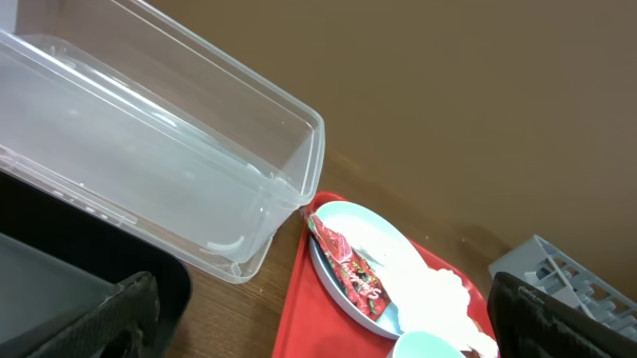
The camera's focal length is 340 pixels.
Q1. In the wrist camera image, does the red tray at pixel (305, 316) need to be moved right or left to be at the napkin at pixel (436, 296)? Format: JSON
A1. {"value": "right"}

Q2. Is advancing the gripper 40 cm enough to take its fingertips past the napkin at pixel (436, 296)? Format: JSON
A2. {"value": true}

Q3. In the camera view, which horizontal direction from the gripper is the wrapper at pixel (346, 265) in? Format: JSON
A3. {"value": "right"}

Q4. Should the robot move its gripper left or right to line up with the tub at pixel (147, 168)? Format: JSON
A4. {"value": "left"}

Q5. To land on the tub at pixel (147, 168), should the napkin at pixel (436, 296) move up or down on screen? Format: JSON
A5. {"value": "up"}

